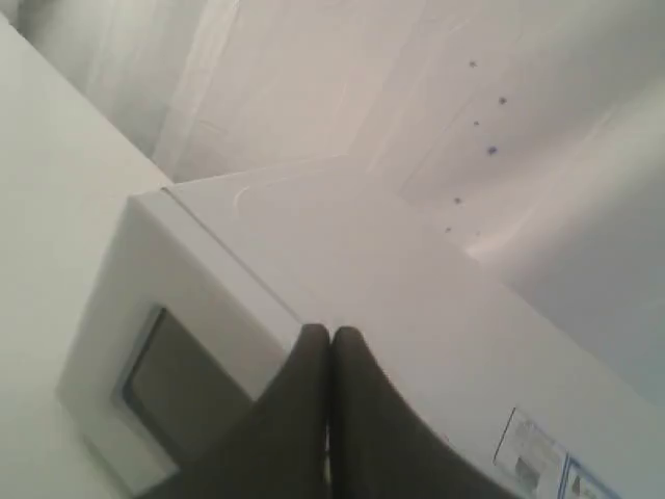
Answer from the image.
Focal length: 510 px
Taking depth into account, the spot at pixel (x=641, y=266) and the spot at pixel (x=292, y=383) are 63 centimeters apart.
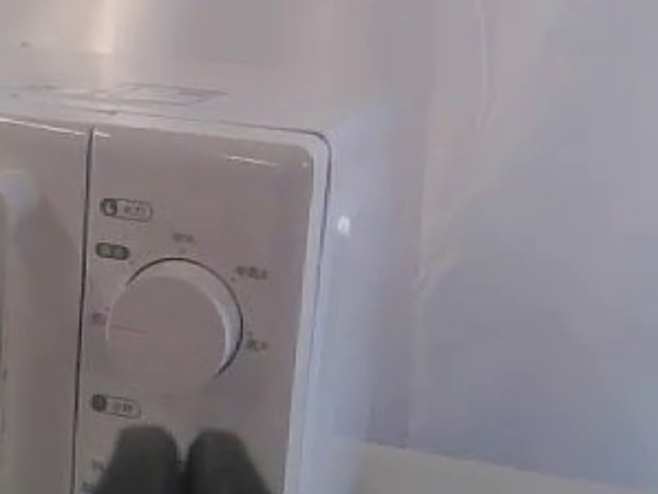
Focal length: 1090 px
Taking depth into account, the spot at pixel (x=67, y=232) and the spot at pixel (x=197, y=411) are 8 centimeters apart.
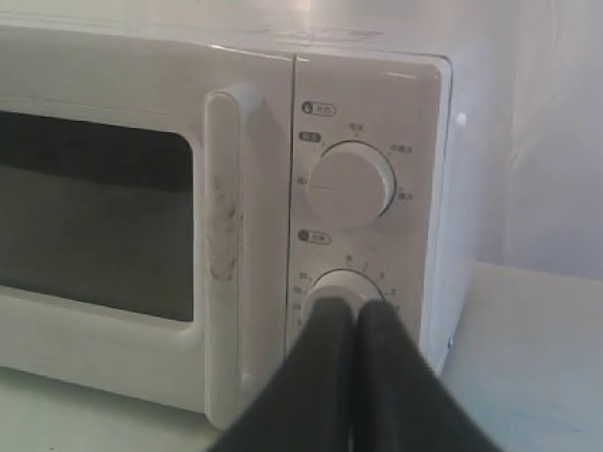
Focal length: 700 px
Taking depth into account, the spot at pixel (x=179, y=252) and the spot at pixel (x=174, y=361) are 8 centimeters apart.
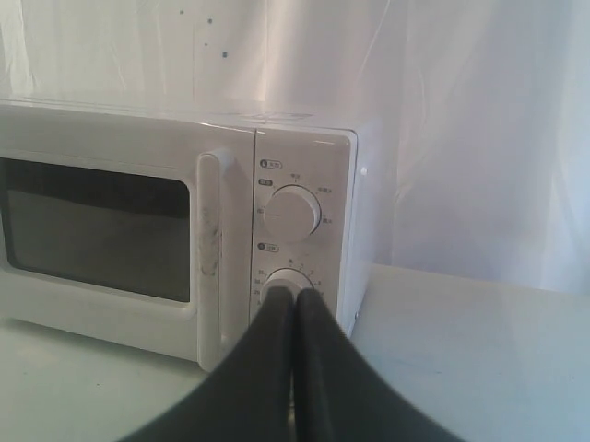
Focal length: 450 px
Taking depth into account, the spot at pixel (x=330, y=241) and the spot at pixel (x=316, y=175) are 6 centimeters apart.
